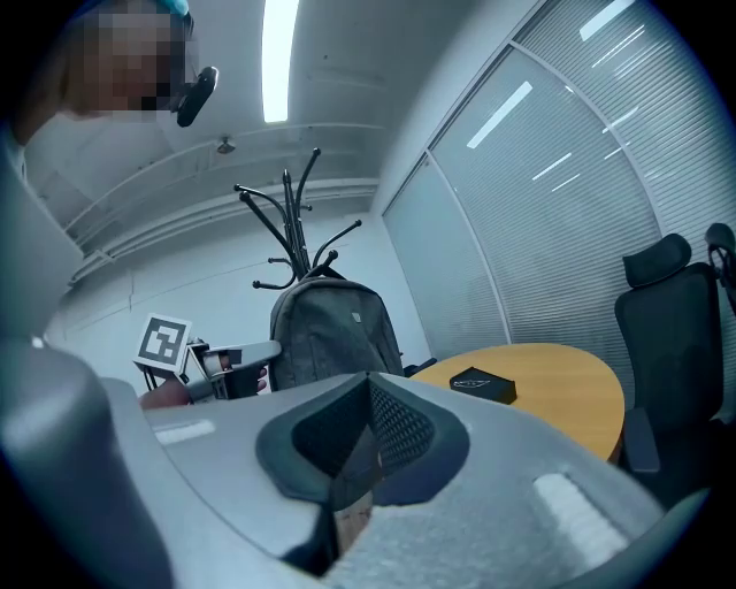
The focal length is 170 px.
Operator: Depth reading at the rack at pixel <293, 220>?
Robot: approximately 0.46 meters
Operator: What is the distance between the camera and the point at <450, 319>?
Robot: approximately 1.57 meters
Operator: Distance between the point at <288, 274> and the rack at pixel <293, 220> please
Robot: approximately 1.66 meters
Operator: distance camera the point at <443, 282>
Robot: approximately 1.56 meters
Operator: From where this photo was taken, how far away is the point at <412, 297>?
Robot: approximately 2.09 meters
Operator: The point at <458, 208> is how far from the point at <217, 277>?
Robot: approximately 2.67 meters
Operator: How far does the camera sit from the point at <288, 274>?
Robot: approximately 1.94 meters
